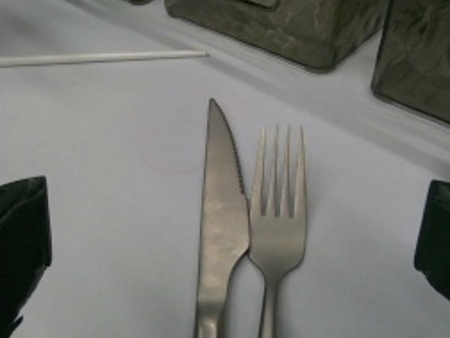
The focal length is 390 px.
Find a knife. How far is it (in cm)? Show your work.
Location: (225, 240)
Opposite edges: (200, 236), (249, 239)
Size in pixels = √((249 − 200)² + (239 − 236)²) = 49 px
True size ≈ 2.1 cm
Depth = focal length × true size / size in pixels = 390 × 2.1 / 49 = 16.7 cm
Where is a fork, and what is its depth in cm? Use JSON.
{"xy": [277, 222], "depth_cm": 16.3}
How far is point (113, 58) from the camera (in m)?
0.27
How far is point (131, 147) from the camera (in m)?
0.21
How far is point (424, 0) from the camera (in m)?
0.16
